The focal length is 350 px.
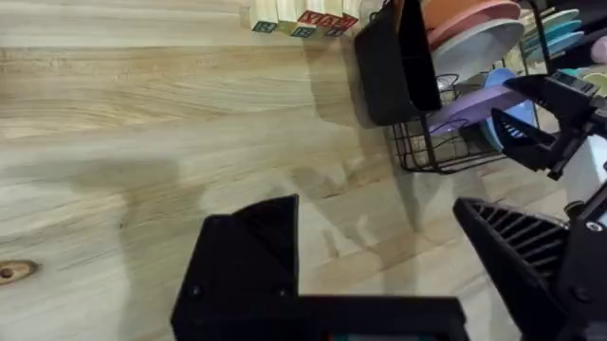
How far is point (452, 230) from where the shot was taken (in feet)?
2.065

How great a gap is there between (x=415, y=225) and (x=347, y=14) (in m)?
0.354

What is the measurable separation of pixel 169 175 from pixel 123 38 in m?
0.167

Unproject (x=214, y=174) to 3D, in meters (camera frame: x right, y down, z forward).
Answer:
(-0.107, 0.001, 0.431)

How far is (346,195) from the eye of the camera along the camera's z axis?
525 millimetres

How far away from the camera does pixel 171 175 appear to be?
0.406 meters

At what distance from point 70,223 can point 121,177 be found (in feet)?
0.217

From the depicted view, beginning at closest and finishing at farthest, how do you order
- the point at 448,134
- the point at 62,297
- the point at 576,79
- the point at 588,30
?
1. the point at 62,297
2. the point at 576,79
3. the point at 448,134
4. the point at 588,30

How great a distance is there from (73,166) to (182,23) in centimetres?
21.6

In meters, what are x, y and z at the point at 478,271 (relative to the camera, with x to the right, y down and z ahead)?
(0.334, 0.183, 0.649)

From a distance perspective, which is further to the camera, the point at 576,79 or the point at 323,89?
the point at 323,89

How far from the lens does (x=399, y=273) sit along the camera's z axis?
1.827ft

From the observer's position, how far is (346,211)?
1.712 feet

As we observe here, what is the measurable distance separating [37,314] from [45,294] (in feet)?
0.064

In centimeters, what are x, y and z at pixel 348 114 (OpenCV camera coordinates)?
(7.6, -9.5, 54.5)

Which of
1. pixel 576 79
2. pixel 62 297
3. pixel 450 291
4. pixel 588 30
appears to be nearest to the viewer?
pixel 62 297

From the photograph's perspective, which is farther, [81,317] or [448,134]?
[448,134]

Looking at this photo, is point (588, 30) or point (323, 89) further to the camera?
point (588, 30)

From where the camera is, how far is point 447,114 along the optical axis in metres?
0.529

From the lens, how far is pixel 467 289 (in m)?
0.629

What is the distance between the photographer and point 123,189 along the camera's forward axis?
1.247ft

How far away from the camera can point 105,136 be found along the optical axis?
1.241 feet

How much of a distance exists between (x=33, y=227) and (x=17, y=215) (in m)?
0.018
